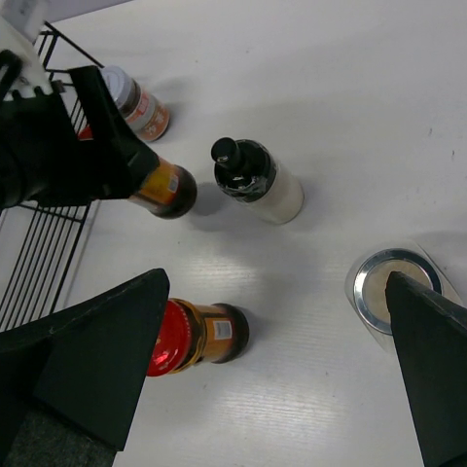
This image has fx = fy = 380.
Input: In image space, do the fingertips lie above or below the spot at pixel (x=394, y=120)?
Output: below
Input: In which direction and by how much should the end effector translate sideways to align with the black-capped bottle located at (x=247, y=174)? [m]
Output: 0.034 metres to the left
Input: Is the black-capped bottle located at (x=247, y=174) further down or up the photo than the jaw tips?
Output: up
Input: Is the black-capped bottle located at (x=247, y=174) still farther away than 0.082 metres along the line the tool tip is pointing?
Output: yes
